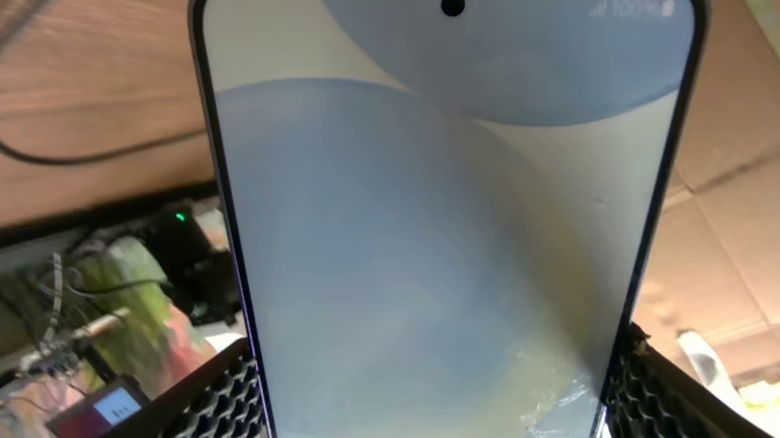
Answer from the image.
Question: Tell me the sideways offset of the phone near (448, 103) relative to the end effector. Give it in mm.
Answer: right 6 mm

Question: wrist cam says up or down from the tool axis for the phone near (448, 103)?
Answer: up

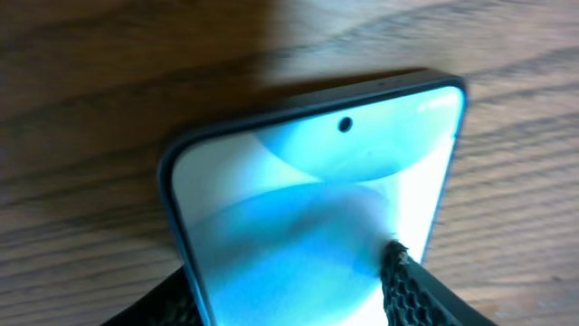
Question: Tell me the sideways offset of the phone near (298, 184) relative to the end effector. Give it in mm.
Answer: right 3 mm

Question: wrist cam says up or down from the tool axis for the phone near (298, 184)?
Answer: up

